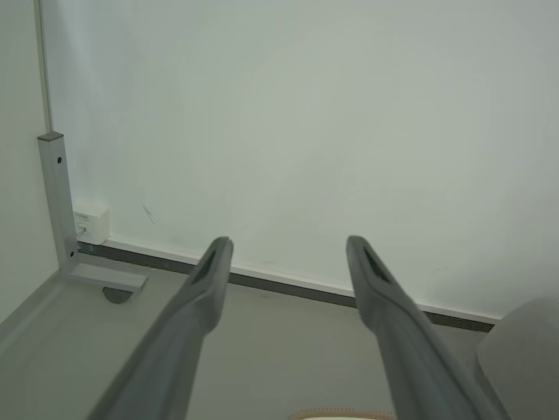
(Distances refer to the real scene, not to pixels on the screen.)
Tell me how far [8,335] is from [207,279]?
2.403ft

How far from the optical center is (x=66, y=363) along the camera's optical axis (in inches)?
21.04

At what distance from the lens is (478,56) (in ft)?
1.850

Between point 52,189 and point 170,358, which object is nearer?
point 170,358

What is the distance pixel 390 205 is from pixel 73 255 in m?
0.771

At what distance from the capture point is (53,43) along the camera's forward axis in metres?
0.584

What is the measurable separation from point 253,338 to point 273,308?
12.0 centimetres

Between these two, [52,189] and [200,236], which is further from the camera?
[200,236]

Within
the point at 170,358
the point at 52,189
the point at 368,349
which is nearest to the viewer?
the point at 170,358

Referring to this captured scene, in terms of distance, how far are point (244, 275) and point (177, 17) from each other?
24.84 inches

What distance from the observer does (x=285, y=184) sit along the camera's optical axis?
701 millimetres

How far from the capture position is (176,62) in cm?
59.4

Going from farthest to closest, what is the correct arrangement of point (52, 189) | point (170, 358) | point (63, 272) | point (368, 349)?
point (368, 349), point (63, 272), point (52, 189), point (170, 358)

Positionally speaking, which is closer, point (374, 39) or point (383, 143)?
point (374, 39)

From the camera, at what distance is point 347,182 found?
2.270 ft

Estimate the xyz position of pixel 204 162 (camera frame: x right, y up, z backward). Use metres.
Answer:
(-0.178, 0.112, -0.684)

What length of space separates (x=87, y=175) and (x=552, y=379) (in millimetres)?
1083

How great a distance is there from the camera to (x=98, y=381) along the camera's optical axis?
51.7cm

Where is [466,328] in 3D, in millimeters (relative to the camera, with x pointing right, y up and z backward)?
(602, -381, -871)

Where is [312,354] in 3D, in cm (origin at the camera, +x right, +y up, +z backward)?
(8.4, -36.1, -68.4)

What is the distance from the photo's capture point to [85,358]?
0.552m

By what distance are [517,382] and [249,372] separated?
1.812ft

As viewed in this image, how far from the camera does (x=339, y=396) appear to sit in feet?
1.972
